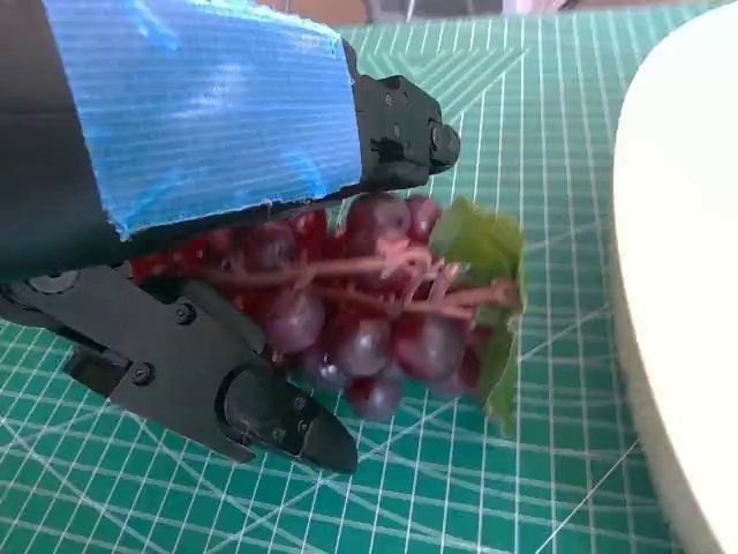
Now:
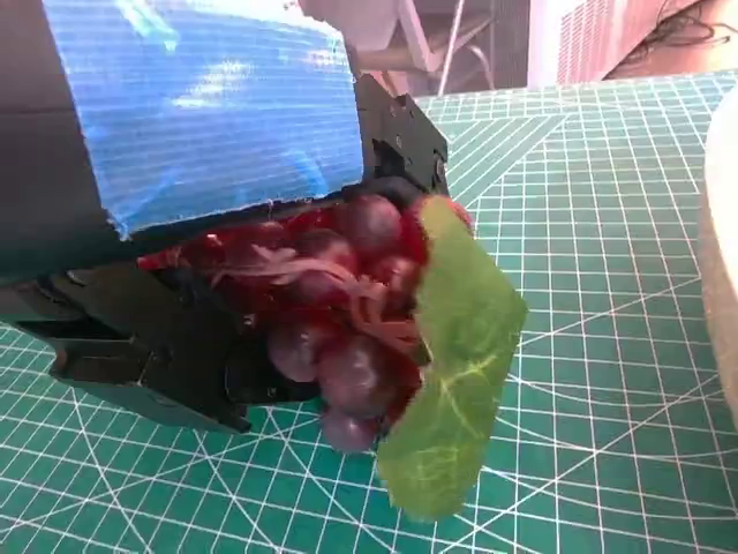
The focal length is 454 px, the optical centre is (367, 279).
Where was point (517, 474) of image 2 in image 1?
hidden
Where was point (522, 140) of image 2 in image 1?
[487, 82]
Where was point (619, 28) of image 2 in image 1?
out of view
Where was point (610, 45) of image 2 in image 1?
out of view
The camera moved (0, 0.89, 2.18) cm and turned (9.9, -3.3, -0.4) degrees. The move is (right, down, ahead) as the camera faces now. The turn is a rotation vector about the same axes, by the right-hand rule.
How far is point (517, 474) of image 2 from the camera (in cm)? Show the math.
Match in image 1: hidden, so can't triangulate
Depth by eye ≈ 11.4 cm
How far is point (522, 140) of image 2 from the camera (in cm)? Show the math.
Match in image 1: (487, 82)
Lens distortion: small
Without the rotation = (487, 82) rotated by (-9.9, 3.3, 0.4) degrees = (509, 168)
Shift in y = 168 - 140 = 28 px
Pixels from centre = 168 - 279 = -111 px
Depth = (focal length * move down - pixels from centre * move ahead) / shift = (454 * 0.89 - (-111) * 2.18) / 28 = (404.06 - (-241.98)) / 28 = 646.04 / 28 = 23.1 cm
